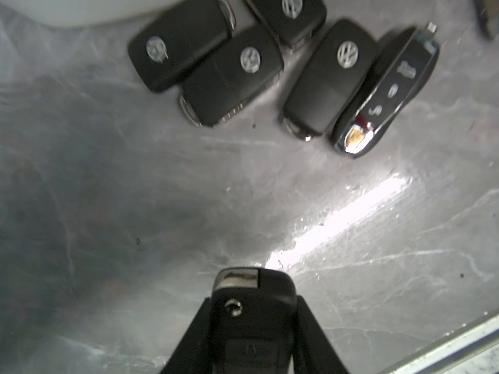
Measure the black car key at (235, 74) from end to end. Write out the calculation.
True size ≈ 7.0 cm
Opposite edges: (184, 112), (276, 44)
Apparent size = sqrt((276 - 184)^2 + (112 - 44)^2) = 114 px
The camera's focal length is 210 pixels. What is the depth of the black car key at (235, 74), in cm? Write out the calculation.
Depth = focal length * true size / apparent size = 210 * 7.0 / 114 = 12.9 cm
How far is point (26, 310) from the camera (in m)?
0.168
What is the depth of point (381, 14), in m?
0.132
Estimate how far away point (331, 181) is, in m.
0.146
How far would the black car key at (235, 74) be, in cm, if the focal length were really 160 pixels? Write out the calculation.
Depth = focal length * true size / apparent size = 160 * 7.0 / 114 = 9.8 cm
